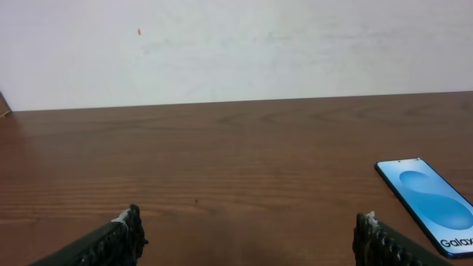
to point at the phone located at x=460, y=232 how must the gripper move in left right and up down
1. left by 22.9 cm, down by 13.7 cm 2. right by 22.9 cm, up by 13.7 cm 3. left by 22.9 cm, up by 13.7 cm 4. right by 22.9 cm, down by 13.7 cm
4
Quick check: fingertips to the phone, along the approach axis, how far?
1. 24.6 cm 2. 6.9 cm 3. 46.5 cm 4. 13.0 cm
4
